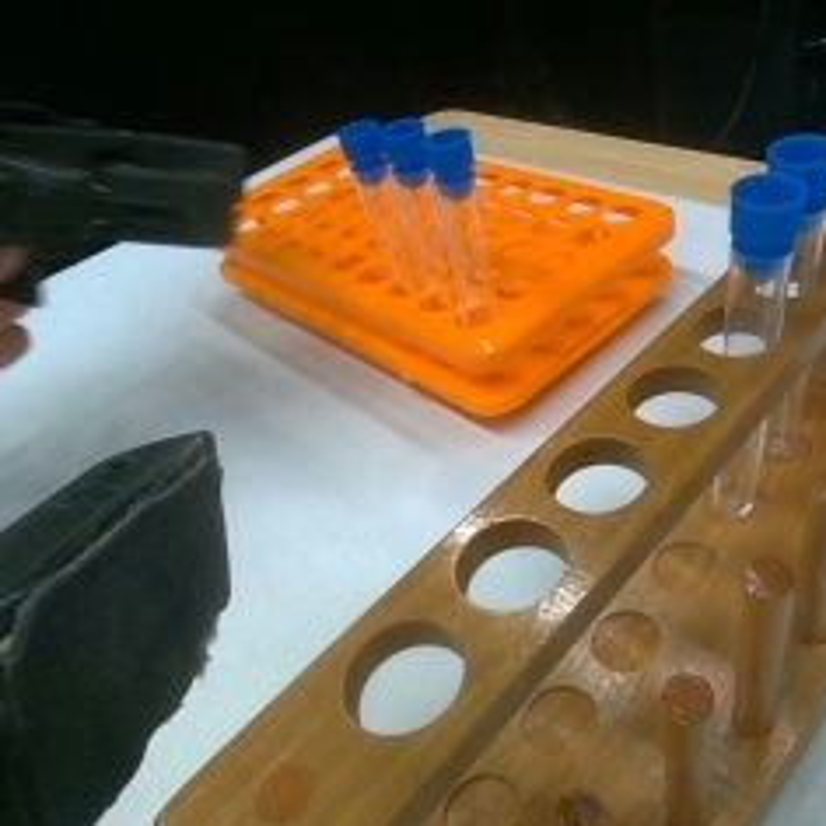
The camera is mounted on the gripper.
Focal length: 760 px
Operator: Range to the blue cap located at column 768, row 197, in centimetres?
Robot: About 17.3 centimetres from the camera.
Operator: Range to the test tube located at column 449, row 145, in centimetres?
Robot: About 24.4 centimetres from the camera.
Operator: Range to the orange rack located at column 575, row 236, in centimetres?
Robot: About 33.2 centimetres from the camera.
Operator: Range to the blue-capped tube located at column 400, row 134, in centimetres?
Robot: About 25.9 centimetres from the camera.
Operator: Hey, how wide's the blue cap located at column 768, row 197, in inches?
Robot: Just about 0.5 inches.
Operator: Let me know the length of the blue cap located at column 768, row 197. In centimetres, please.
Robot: I'd guess 2.0 centimetres.
